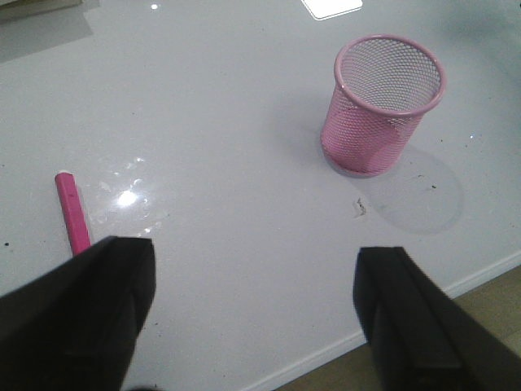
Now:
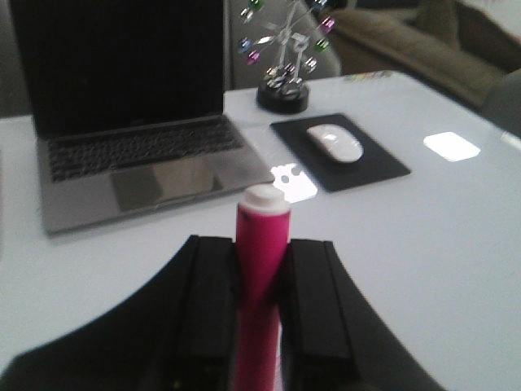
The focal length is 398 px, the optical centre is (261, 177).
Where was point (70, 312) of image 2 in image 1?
[168, 45]
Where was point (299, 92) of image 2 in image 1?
out of view
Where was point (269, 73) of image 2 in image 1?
out of view
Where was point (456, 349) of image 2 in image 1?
[497, 75]
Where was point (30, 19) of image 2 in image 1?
out of view
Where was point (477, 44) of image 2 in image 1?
out of view
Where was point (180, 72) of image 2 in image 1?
out of view
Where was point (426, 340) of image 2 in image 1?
[472, 68]
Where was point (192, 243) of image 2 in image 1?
on the gripper
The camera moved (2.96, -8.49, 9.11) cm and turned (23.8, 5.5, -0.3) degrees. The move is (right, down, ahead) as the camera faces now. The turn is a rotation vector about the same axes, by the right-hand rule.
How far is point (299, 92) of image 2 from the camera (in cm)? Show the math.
In image 1: out of view, so can't triangulate
Depth ~ 77.2 cm
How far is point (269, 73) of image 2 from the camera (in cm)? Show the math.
In image 1: out of view, so can't triangulate
Depth ~ 77.2 cm
